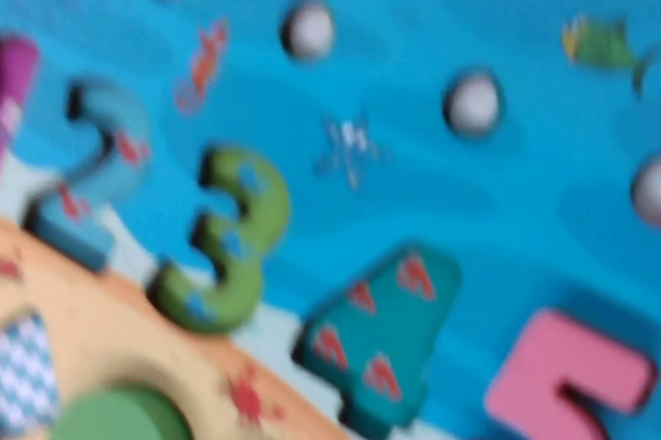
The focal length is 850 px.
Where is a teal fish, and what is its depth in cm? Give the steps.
Position in the image: (596, 44)
Edges: (567, 25), (649, 67)
Apparent size = sqrt((649 - 567)^2 + (67 - 25)^2) = 92 px
True size: about 1.7 cm
Depth = focal length * true size / apparent size = 850 * 1.7 / 92 = 15.7 cm
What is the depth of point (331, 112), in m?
0.17
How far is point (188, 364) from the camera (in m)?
0.18
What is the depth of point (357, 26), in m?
0.17
